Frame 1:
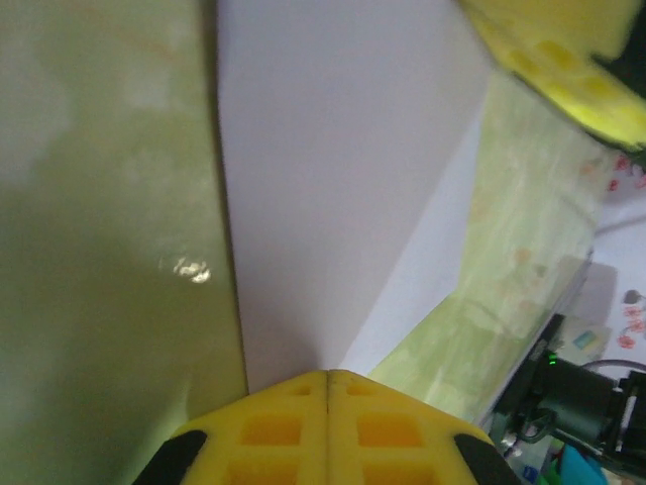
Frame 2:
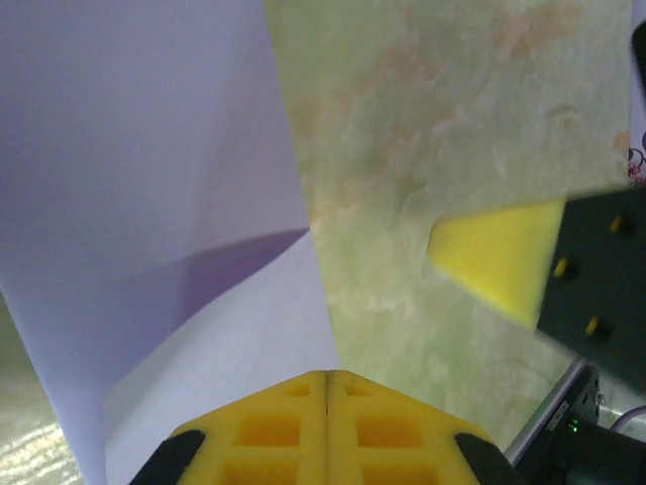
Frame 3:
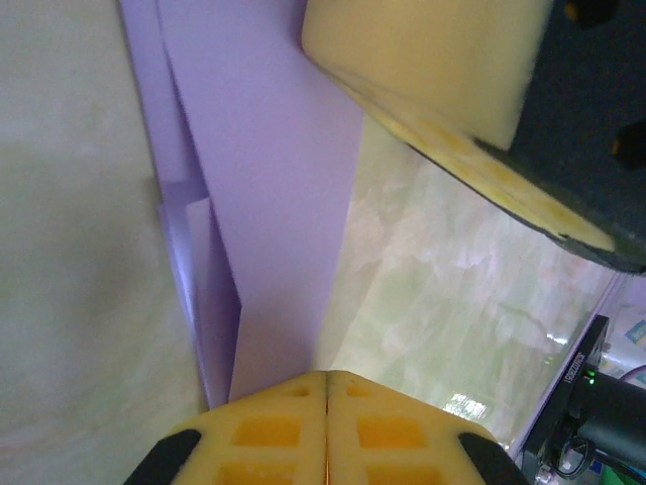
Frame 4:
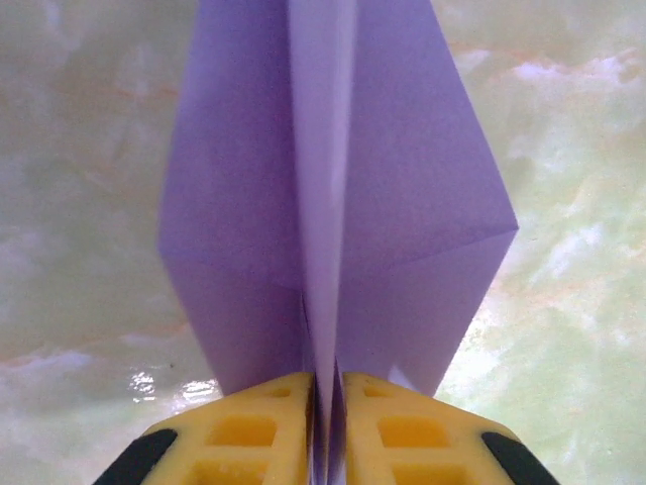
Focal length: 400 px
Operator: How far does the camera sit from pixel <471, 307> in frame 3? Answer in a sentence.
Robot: The picture puts pixel <471, 307> in frame 3 at a depth of 155 millimeters.
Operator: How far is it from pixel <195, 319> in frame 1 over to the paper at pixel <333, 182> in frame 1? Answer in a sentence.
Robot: The actual distance between pixel <195, 319> in frame 1 and the paper at pixel <333, 182> in frame 1 is close to 37 millimeters.
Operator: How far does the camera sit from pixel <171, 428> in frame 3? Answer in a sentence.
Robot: Relative to the camera, pixel <171, 428> in frame 3 sits at a depth of 68 millimeters.
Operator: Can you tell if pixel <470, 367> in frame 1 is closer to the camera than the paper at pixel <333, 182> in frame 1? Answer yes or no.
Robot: No
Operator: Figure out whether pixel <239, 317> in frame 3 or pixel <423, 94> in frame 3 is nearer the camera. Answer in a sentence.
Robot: Of pixel <423, 94> in frame 3 and pixel <239, 317> in frame 3, nearest the camera position is pixel <423, 94> in frame 3.
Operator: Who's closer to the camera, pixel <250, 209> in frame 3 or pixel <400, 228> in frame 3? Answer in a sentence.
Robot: Between pixel <250, 209> in frame 3 and pixel <400, 228> in frame 3, the lens is nearest to pixel <250, 209> in frame 3.
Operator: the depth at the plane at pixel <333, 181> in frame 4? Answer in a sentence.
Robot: Relative to the camera, the plane at pixel <333, 181> in frame 4 sits at a depth of 105 millimeters.
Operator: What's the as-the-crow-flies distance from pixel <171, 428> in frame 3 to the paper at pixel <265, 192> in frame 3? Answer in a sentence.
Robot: From pixel <171, 428> in frame 3 to the paper at pixel <265, 192> in frame 3 it is 44 millimeters.
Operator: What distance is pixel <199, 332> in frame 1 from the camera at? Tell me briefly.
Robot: The depth of pixel <199, 332> in frame 1 is 64 millimeters.
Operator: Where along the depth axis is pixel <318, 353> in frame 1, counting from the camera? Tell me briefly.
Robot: Pixel <318, 353> in frame 1 is at a depth of 92 millimeters.
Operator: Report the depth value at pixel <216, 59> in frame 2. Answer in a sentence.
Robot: By my estimate, pixel <216, 59> in frame 2 is 129 millimeters from the camera.
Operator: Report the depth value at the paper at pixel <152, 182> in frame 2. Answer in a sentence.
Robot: Seen from the camera, the paper at pixel <152, 182> in frame 2 lies at a depth of 119 millimeters.
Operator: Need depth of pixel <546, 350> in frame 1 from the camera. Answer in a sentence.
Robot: The camera sees pixel <546, 350> in frame 1 at a depth of 385 millimeters.
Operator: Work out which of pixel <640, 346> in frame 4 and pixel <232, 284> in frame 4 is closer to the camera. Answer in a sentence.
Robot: In the depth comparison of pixel <640, 346> in frame 4 and pixel <232, 284> in frame 4, the closer one is pixel <232, 284> in frame 4.
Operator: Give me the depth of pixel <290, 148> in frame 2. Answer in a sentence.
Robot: Along the camera's viewing axis, pixel <290, 148> in frame 2 is 151 millimeters out.
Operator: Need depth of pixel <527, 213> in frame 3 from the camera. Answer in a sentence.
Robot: The distance between the camera and pixel <527, 213> in frame 3 comes out to 74 millimeters.
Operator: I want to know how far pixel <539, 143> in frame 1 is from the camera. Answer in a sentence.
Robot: The range from the camera to pixel <539, 143> in frame 1 is 191 millimeters.
